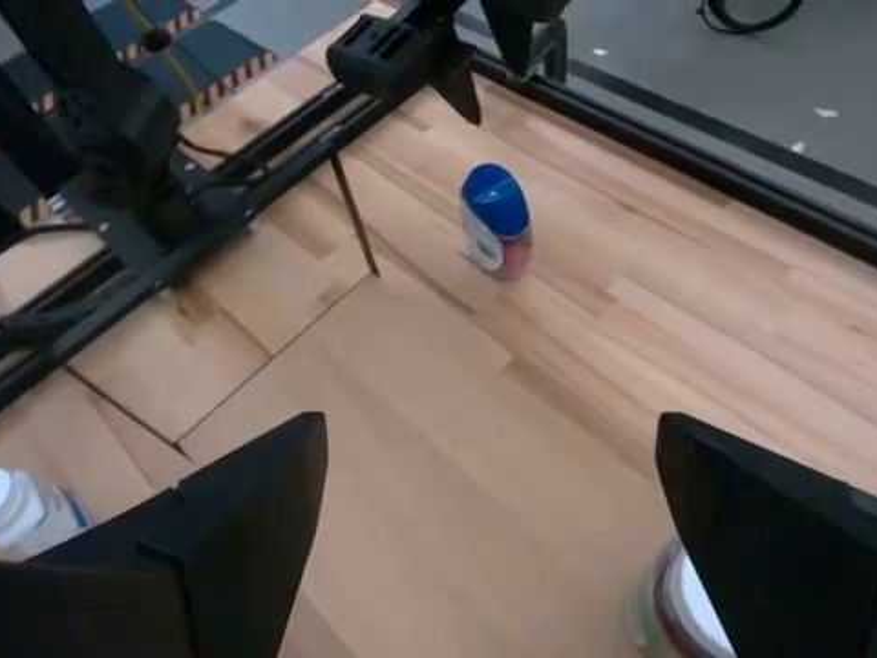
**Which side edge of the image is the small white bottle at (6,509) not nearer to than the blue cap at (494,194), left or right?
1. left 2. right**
2. right

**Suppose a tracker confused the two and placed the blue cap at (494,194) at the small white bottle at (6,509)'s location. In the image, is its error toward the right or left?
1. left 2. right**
1. left

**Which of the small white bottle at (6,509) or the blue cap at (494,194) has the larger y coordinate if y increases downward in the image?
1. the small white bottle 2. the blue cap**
1. the small white bottle

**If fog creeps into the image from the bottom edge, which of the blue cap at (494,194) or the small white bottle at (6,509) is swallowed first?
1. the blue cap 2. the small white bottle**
2. the small white bottle

